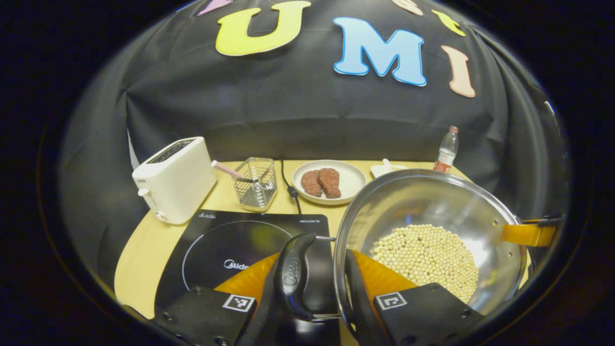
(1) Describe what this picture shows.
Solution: A gripper holds the black handle of a metal pan containing pale round pieces, over a table with a toaster, a cooktop, a wire basket, a plate of brown patties and a bottle, in front of a black cloth with colourful letters.
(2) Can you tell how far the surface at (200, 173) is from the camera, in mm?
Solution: 417 millimeters.
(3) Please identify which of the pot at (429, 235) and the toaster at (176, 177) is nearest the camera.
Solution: The pot.
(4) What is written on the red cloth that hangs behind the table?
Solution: The cloth behind the table is black, not red, and the large letters on it include U, M and I.
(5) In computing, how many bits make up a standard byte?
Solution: Eight bits
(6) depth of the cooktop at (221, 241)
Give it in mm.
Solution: 252 millimeters.
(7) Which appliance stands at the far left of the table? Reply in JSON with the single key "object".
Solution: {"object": "toaster"}
